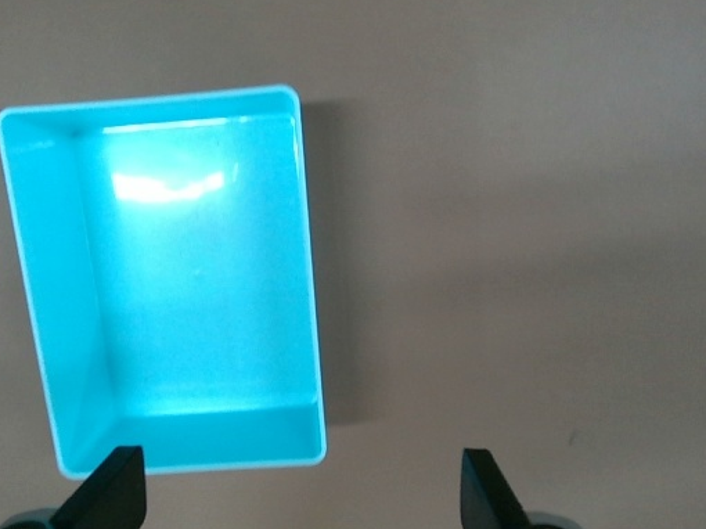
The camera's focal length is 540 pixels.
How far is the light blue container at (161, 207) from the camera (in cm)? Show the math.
True size ≈ 25.5 cm
Opposite edges: (28, 297), (311, 273)
Size in the image = sqrt((311 - 28)^2 + (297 - 273)^2) = 284 px
Distance = focal length * true size / size in the image = 540 * 25.5 / 284 = 48.5 cm
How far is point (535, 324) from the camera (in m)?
0.560
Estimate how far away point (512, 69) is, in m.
0.511
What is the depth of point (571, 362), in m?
0.568
